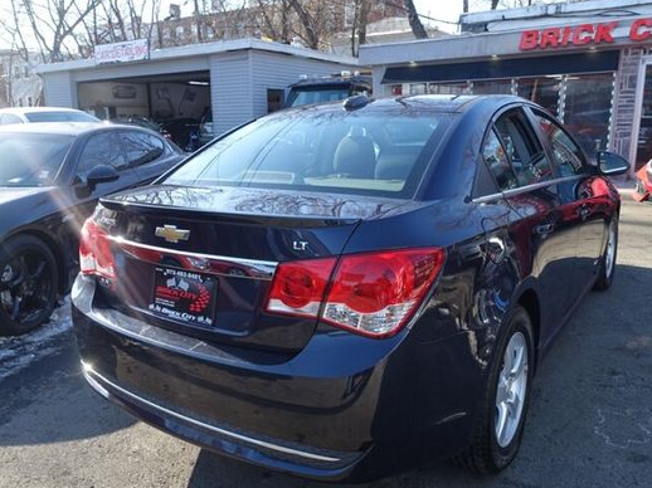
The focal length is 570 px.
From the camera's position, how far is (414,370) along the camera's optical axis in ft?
6.15

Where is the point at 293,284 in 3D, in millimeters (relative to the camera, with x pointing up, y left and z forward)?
(-135, 107, 1867)

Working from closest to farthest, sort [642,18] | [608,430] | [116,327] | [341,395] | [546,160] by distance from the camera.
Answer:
[341,395], [116,327], [608,430], [546,160], [642,18]

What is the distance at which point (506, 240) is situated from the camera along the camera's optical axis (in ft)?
7.98

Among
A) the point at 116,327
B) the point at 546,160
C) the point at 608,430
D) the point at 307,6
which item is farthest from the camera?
the point at 307,6

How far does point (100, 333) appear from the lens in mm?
2319

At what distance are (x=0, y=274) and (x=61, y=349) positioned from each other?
0.65 meters

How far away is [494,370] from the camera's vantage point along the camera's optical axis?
2.24m

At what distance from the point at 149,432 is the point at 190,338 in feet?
3.56

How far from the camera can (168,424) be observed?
2124mm

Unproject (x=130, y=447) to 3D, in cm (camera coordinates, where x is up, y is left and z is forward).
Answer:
(-99, 96, 273)

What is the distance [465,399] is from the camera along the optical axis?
2094 mm

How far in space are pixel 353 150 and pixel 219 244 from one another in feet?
3.23

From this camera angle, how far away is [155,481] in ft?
8.11

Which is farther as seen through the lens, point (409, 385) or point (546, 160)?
point (546, 160)

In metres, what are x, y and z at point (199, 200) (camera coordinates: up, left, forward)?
(0.17, 0.51, 2.26)

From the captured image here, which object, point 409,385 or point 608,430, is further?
point 608,430

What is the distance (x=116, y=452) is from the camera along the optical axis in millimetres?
2682

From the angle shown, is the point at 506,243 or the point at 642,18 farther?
the point at 642,18

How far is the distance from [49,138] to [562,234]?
4214 millimetres

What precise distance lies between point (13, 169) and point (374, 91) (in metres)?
11.3

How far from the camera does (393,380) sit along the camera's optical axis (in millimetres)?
1820

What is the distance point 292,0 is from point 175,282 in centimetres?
2847
